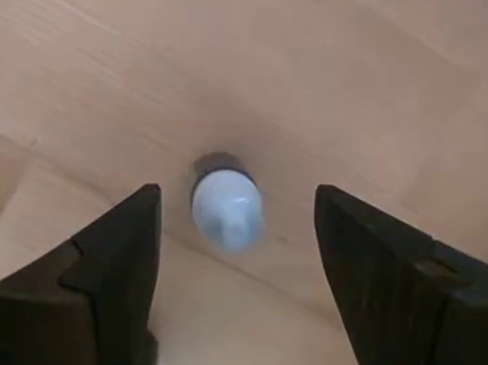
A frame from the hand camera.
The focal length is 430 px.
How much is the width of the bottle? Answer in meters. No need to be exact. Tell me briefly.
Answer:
Around 0.02 m, I'd say.
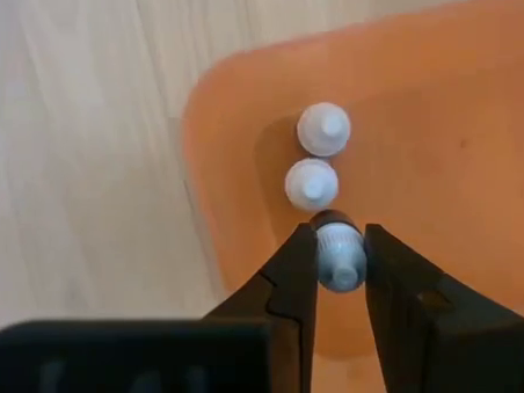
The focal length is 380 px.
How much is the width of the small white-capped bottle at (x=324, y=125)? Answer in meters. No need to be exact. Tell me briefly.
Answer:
Around 0.02 m, I'd say.
